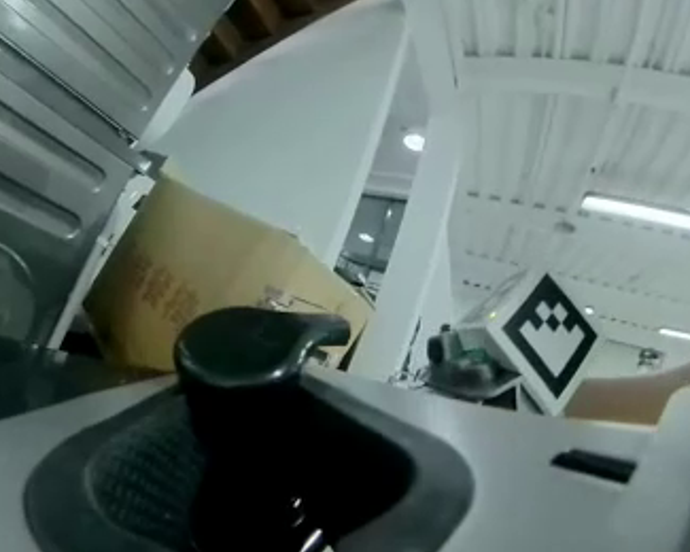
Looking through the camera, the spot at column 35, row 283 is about 363 millimetres away.
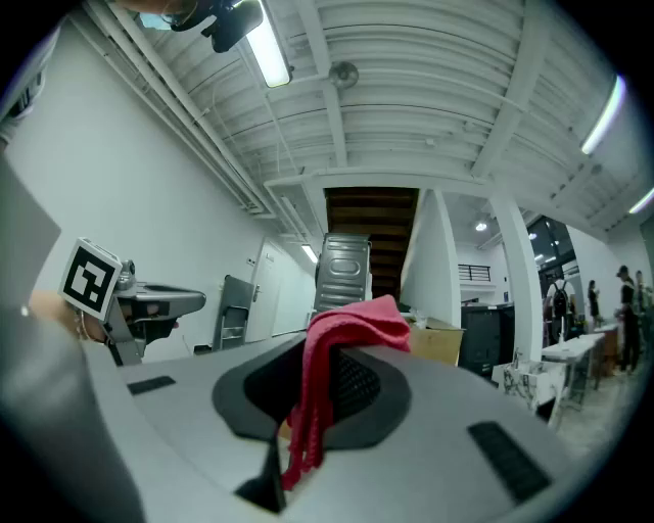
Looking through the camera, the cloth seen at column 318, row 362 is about 95 millimetres away.
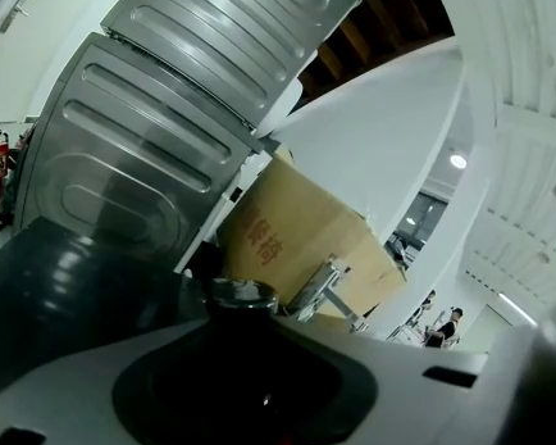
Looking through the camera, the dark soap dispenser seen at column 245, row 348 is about 85 millimetres away.
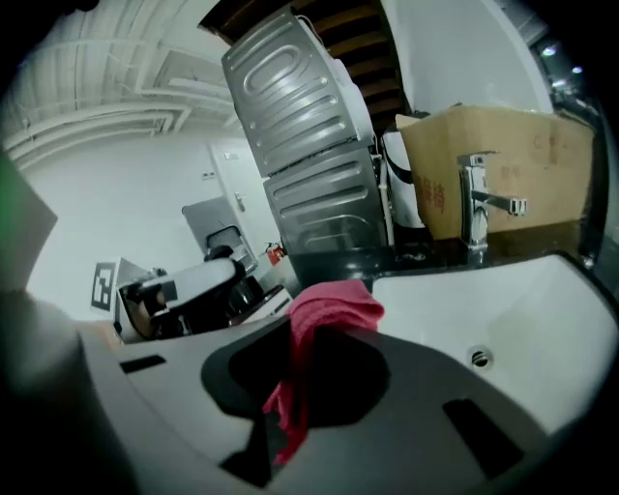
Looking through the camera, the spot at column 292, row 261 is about 429 millimetres away.
